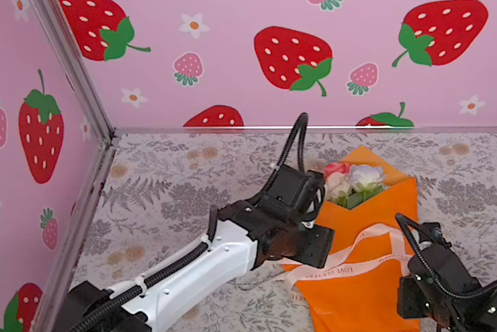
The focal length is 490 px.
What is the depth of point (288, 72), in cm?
114.7
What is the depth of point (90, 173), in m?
1.221
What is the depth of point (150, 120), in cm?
125.3
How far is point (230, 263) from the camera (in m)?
0.579
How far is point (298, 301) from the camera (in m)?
0.940
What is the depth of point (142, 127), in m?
1.269
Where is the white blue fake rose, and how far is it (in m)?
(366, 175), 1.038 m
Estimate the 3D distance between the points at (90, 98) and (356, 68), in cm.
63.1
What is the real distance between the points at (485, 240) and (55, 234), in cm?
91.7
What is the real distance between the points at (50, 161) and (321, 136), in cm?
60.6
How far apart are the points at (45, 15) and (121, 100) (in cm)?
26.3
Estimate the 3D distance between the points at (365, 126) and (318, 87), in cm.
18.0
